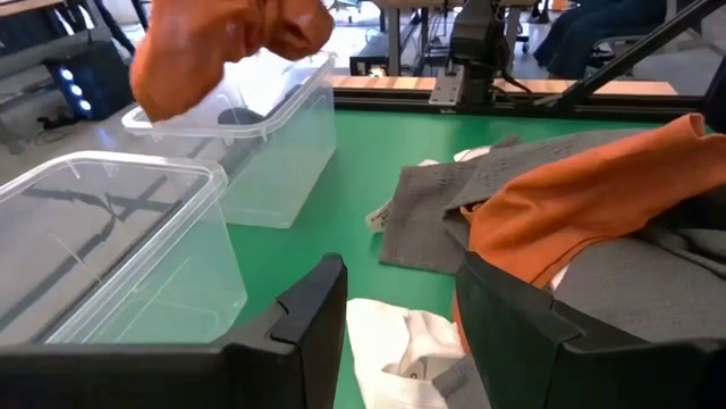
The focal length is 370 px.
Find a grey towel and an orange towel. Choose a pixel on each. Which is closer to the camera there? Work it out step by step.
Grey towel: at (427, 227), depth ≈ 41.2 cm
Orange towel: at (591, 197), depth ≈ 23.8 cm
Comparison: 23.8 < 41.2
Closer: orange towel
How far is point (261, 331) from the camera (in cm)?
6.2
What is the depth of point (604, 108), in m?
0.621
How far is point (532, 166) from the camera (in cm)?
33.2
